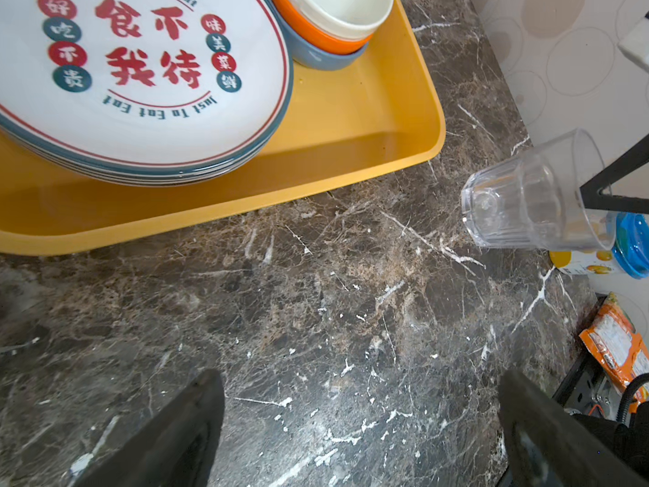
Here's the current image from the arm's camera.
**Question:** What planar move lines the claw up with the yellow-orange plastic bin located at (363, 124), no forward motion?
**Answer:** Right by 0.7 cm / up by 1.5 cm

**Question:** Project the fingertip-to-yellow-orange plastic bin vector onto the approach axis: how long is it?
**Answer:** Approx. 29.6 cm

